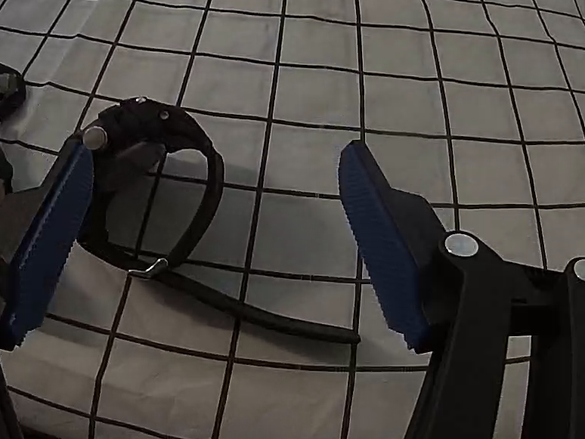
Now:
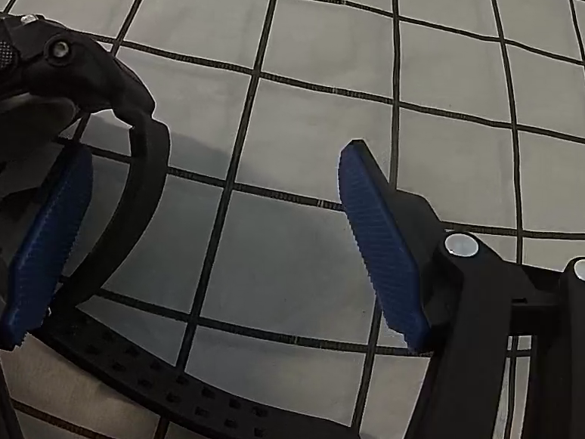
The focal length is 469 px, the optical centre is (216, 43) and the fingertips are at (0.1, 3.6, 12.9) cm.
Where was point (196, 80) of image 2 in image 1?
[231, 128]
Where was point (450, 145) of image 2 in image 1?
[402, 153]
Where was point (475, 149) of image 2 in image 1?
[422, 154]
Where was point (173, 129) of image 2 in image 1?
[224, 159]
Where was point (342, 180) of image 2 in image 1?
[342, 177]
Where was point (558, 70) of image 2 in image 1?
[486, 94]
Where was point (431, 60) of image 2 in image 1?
[388, 98]
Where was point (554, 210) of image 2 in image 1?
[483, 190]
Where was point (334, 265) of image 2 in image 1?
[331, 231]
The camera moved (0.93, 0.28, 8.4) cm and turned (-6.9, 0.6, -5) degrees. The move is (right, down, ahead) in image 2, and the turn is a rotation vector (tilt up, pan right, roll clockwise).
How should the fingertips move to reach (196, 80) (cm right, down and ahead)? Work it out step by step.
Match in image 1: (231, 128)
Lens distortion: small
Without the rotation = (231, 128) rotated by (6.9, -0.6, 5) degrees = (221, 71)
Parallax in x = 221 - 196 = 25 px
Pixels from centre = 221 - 216 = 5 px
Depth = (focal length * move right - pixels from centre * move ahead) / parallax = (469 * 0.93 - 5 * 8.4) / 25 = (436.17 - 42) / 25 = 394.17 / 25 = 15.8 cm
Right of the camera = (x - centre x) * depth / focal length = (196 - 216) * 15.8 / 469 = -0.7 cm
Down from the camera = (y - centre y) * depth / focal length = (80 - 43) * 15.8 / 469 = 1.2 cm
From the fingertips = (right, down, depth) - fingertips = (-0.7, 1.2, 15.8) - (0.1, 3.6, 12.9) = (-0.8, -2.4, 2.9) cm
If I closed now, would that point be between the fingertips? no
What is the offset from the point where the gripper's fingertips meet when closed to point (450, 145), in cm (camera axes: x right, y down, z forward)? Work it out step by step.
Match in image 1: (402, 153)
Lens distortion: too large to triangulate
Depth ≈ 13.5 cm
Right of the camera ≈ 7.5 cm
Down from the camera ≈ 3.3 cm
From the fingertips = (right, down, depth) - fingertips = (7.5, 3.3, 13.5) - (0.1, 3.6, 12.9) = (7.4, -0.3, 0.6) cm
If I closed now, would that point be between the fingertips? no
